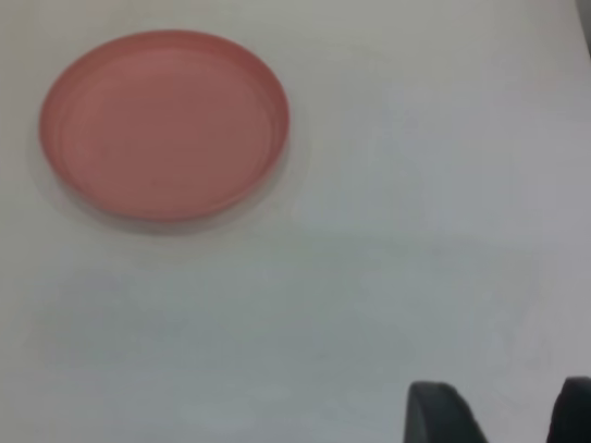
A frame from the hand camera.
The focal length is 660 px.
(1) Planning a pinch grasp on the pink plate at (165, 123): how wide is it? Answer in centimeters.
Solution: Roughly 20.4 centimeters.
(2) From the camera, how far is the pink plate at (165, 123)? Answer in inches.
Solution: Roughly 22.0 inches.
